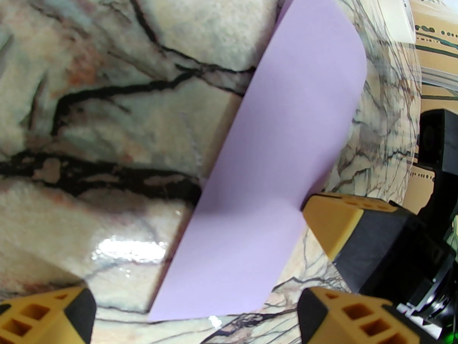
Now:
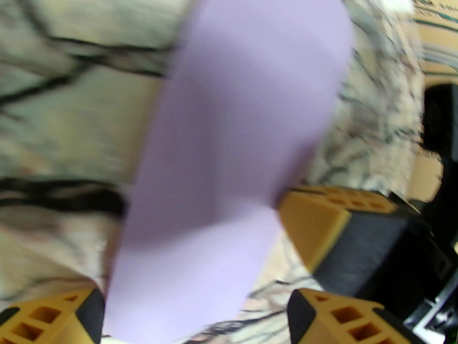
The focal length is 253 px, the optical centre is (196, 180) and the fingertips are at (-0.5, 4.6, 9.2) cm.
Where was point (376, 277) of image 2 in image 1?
[383, 265]
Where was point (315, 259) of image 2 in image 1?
[335, 249]
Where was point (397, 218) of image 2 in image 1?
[399, 216]
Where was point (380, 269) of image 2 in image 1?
[386, 258]
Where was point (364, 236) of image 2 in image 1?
[374, 230]
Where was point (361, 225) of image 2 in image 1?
[372, 221]
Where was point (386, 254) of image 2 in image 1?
[391, 246]
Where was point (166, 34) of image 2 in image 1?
[243, 61]
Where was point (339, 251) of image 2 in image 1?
[355, 242]
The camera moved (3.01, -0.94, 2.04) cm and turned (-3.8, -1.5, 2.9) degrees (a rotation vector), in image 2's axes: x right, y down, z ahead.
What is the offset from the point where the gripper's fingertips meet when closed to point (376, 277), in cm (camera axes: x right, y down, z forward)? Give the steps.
Match in image 1: (383, 265)
Lens distortion: small
Without the rotation = (383, 265) rotated by (3.8, 1.5, -2.9) degrees = (393, 239)
Parallax in y = 239 - 277 = -38 px
Pixels from centre = 239 - 180 = 59 px
Depth = (focal length * move down - pixels from centre * move ahead) / parallax = (253 * (-0.94) - 59 * 2.04) / (-38) = (-237.82 - 120.36) / (-38) = -358.18 / (-38) = 9.4 cm
Right of the camera: about 9.2 cm
Down from the camera: about 4.9 cm
Offset = (right, down, depth) - fingertips = (9.2, 4.9, 9.4) - (-0.5, 4.6, 9.2) = (9.7, 0.3, 0.2) cm
If I closed now, would that point be between the fingertips? no
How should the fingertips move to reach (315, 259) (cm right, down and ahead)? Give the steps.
Match in image 1: (335, 249)
Lens distortion: small
Without the rotation = (335, 249) rotated by (3.8, 1.5, -2.9) degrees = (345, 225)
Parallax in y = 225 - 259 = -34 px
Pixels from centre = 225 - 180 = 45 px
Depth = (focal length * move down - pixels from centre * move ahead) / parallax = (253 * (-0.94) - 45 * 2.04) / (-34) = (-237.82 - 91.8) / (-34) = -329.62 / (-34) = 9.7 cm
Right of the camera: about 5.3 cm
Down from the camera: about 3.5 cm
Offset = (right, down, depth) - fingertips = (5.3, 3.5, 9.7) - (-0.5, 4.6, 9.2) = (5.8, -1.1, 0.5) cm
If I closed now, would that point be between the fingertips? no
